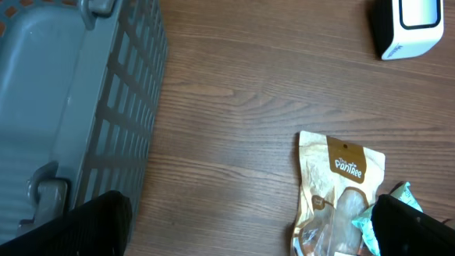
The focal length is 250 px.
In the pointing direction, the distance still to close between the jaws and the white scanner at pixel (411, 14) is 36.1 cm.
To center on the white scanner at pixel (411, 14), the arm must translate right.
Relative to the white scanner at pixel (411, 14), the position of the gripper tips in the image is lower.
